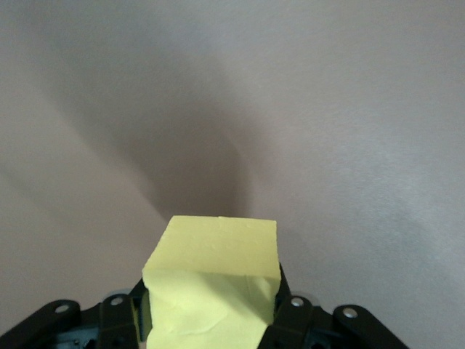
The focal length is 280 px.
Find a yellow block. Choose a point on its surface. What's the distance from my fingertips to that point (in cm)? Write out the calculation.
Where the fingertips would meet: at (217, 284), depth ≈ 16.4 cm
Yellow block: at (212, 276), depth ≈ 12.3 cm
Ahead = object depth - fingertip depth = 12.3 - 16.4 = -4.1 cm
Right of the fingertips ≈ 0.1 cm
Down from the fingertips ≈ -1.9 cm
Total distance = √(ahead² + right² + down²) = √((-4.1)² + 0.1² + (-1.9)²) = 4.5 cm
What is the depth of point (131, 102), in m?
0.21
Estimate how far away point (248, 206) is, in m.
0.23
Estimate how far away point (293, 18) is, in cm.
18.0
